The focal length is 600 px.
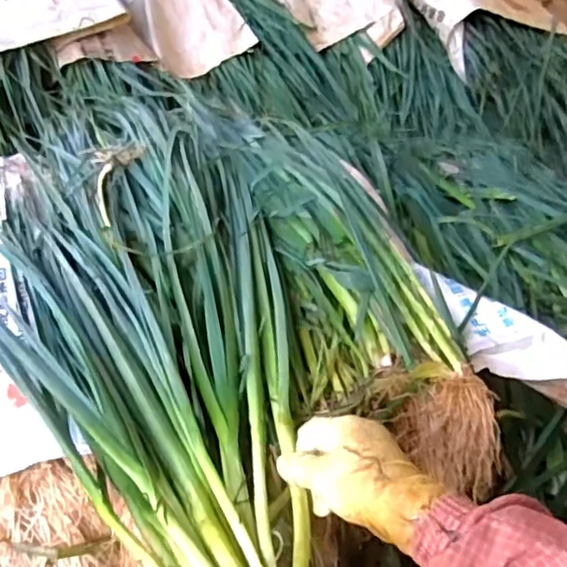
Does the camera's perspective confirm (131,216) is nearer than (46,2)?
Yes

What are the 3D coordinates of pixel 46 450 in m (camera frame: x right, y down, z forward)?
(-0.222, 0.157, 0.550)

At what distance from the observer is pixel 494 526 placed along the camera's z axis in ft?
1.118

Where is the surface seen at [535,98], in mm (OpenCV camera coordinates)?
(580, -425, 1449)

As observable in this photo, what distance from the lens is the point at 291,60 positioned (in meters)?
1.299

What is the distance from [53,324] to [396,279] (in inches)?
14.76

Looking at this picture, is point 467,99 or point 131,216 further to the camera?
point 467,99

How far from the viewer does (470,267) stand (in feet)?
3.134

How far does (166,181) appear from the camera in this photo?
2.572 ft

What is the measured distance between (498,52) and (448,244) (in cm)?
69.5

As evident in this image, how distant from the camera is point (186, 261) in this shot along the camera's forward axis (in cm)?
67.8

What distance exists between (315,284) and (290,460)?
0.262m

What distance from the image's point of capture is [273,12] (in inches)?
53.33

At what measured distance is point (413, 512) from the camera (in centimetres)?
37.0

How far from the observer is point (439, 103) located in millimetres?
1395

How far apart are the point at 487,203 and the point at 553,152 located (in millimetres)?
454

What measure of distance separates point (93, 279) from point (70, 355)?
118mm

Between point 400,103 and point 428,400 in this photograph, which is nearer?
point 428,400

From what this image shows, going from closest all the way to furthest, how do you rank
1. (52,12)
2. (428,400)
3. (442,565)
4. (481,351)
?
(442,565) < (428,400) < (481,351) < (52,12)

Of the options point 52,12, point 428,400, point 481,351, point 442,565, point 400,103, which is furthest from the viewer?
point 400,103

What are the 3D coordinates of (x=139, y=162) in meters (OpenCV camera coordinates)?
(-0.200, -0.168, 0.833)

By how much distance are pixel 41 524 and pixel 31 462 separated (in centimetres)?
5.6

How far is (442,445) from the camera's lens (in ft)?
1.940
